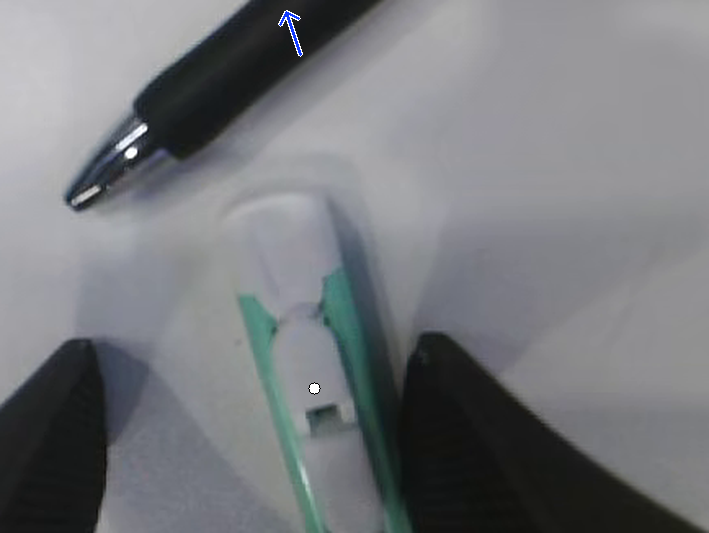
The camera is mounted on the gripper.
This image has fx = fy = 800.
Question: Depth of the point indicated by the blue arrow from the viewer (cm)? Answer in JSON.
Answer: {"estimate_cm": 10.1}

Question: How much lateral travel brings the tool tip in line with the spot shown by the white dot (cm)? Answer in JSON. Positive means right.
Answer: {"right_cm": 0.9}

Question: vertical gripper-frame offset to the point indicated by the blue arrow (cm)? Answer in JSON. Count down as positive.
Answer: {"down_cm": -5.2}

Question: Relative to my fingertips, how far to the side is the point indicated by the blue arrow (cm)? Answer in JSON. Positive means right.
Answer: {"right_cm": 0.5}

